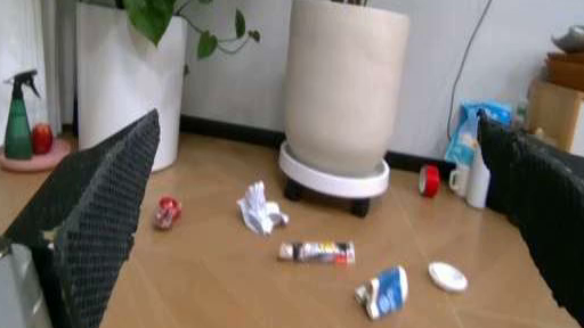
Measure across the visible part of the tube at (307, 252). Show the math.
True size ≈ 20.5 cm
Opposite edges: (278, 252), (354, 252)
Apparent size = 354 - 278 = 76 px
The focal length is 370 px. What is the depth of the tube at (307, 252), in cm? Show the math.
Distance from the camera = focal length · true size / apparent size = 370 · 20.5 / 76 = 99.8 cm
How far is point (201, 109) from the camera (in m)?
1.712
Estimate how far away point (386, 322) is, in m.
0.798
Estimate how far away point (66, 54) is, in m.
1.445
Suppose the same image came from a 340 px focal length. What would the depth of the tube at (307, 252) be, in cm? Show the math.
Distance from the camera = focal length · true size / apparent size = 340 · 20.5 / 76 = 91.7 cm
